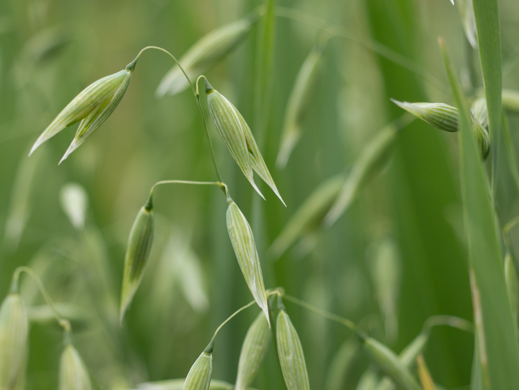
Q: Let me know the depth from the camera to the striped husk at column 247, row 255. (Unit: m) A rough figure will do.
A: 0.11 meters
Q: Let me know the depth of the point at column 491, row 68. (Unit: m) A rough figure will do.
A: 0.11 meters
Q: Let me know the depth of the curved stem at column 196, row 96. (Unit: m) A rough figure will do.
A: 0.11 meters
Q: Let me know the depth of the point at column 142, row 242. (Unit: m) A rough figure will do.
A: 0.13 meters
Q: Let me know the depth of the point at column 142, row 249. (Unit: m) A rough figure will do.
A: 0.13 meters
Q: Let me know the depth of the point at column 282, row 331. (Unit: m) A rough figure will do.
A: 0.12 meters
